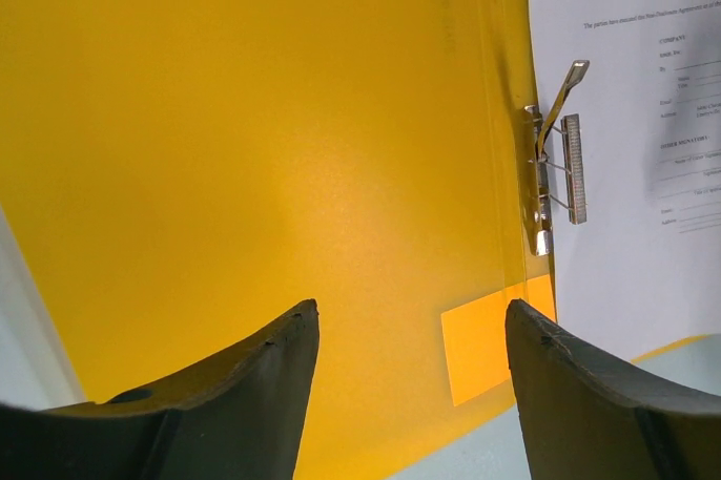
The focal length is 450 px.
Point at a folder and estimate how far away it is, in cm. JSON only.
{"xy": [230, 159], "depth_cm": 21.0}
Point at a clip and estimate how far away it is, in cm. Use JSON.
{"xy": [574, 170], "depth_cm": 29.5}
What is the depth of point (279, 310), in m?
0.237
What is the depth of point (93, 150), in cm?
18.3
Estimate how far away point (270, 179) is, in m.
0.222
